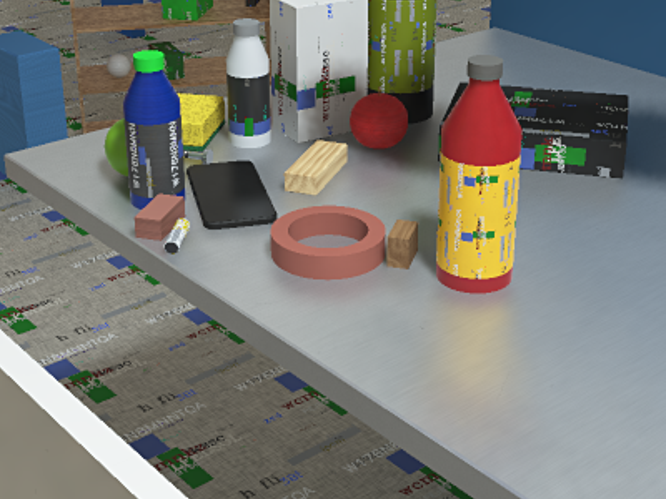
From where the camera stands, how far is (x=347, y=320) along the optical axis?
992 millimetres

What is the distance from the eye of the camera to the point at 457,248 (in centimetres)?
101.9

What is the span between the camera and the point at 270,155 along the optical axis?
1.319 metres

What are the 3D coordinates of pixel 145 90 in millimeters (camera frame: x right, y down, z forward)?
(-184, -156, 1137)

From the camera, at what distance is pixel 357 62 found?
1.348 meters

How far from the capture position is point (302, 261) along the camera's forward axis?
41.48 inches

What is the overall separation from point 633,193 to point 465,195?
1.015ft

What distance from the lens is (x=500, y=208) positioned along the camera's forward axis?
998 millimetres

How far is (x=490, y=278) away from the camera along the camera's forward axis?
3.370ft

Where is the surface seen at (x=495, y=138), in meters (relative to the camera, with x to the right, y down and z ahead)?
(0.136, -0.093, 0.968)

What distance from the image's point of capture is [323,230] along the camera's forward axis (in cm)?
113.5

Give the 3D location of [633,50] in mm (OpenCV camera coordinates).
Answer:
(418, -277, 1594)

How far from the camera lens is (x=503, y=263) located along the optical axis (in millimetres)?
1028
